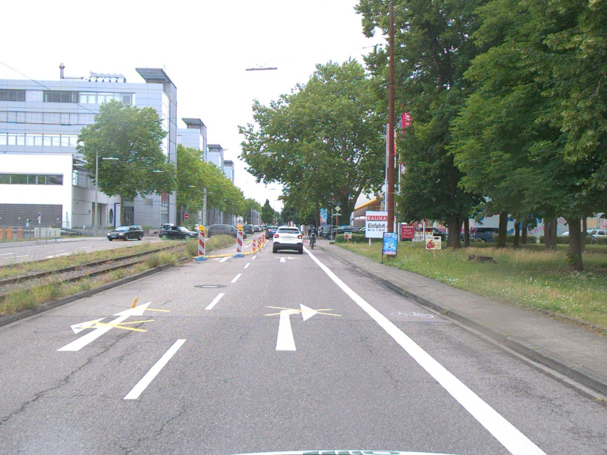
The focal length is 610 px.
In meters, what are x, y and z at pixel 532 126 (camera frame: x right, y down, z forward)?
(7.58, -3.20, 20.08)

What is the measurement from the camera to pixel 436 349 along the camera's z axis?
808 cm

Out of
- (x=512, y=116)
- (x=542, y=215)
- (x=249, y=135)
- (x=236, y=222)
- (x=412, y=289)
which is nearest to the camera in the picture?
(x=412, y=289)

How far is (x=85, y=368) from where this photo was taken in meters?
6.84

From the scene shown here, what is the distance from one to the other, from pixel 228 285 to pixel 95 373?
10.2m

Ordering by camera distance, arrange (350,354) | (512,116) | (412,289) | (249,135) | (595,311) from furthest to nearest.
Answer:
(249,135) > (512,116) > (412,289) > (595,311) > (350,354)

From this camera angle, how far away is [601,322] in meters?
9.04

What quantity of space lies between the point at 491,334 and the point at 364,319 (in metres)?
2.37

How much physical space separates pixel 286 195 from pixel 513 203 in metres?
59.3

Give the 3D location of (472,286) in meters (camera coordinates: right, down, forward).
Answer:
(4.27, 1.41, 15.35)

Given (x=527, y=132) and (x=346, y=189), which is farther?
(x=346, y=189)

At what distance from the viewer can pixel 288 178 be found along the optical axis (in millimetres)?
72839

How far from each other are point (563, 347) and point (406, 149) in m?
35.1

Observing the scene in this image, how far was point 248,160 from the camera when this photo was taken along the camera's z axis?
7607 centimetres

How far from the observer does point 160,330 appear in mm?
9369

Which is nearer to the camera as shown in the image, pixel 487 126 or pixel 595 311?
pixel 595 311

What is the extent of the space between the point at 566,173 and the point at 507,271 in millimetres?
4727

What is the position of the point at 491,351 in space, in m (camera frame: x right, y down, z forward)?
(2.51, 1.58, 8.15)

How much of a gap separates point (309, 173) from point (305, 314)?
59596 millimetres

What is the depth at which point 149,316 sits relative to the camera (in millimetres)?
10793

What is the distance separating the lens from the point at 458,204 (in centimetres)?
4058

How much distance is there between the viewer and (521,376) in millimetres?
6704

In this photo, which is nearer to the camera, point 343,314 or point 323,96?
point 343,314
